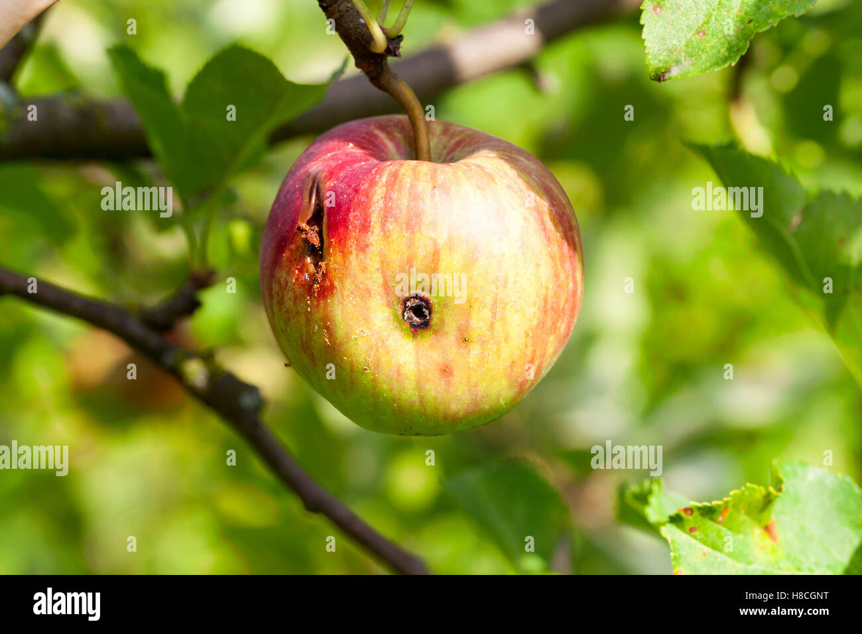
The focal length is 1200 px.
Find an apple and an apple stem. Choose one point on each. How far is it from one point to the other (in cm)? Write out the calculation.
Apple: pixel (421, 273), depth ≈ 24.2 cm
Apple stem: pixel (410, 109), depth ≈ 25.9 cm
Gap in the image plane ≈ 3.6 cm
Depth gap = 25.9 - 24.2 = 1.7 cm
Straight-line distance = √(gap in the image plane² + depth gap²) = √(3.6² + 1.7²) = 4.0 cm
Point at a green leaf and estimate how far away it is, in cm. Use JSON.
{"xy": [207, 112], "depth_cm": 32.5}
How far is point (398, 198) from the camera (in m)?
0.242
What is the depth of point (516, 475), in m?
0.399
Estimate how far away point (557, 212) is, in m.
0.255
